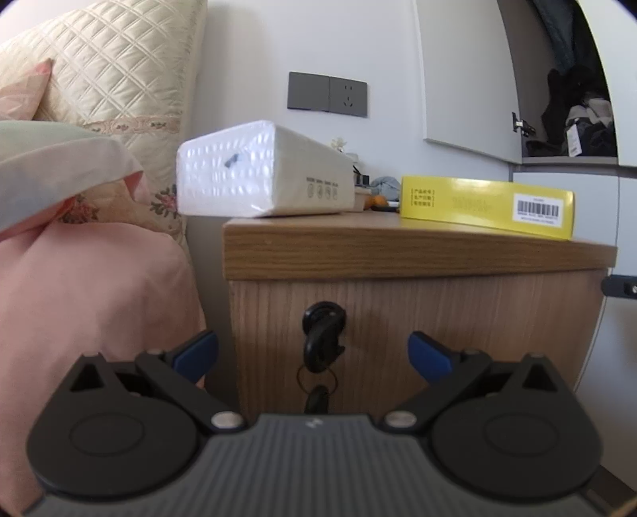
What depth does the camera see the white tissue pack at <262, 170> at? Depth: 16.1 cm.
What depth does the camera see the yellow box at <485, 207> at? Depth: 21.4 cm.
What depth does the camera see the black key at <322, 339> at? Depth: 12.3 cm.
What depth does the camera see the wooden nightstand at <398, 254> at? Depth: 14.3 cm.
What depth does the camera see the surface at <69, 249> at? Depth: 16.2 cm.
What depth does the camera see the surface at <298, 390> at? Depth: 15.9 cm.
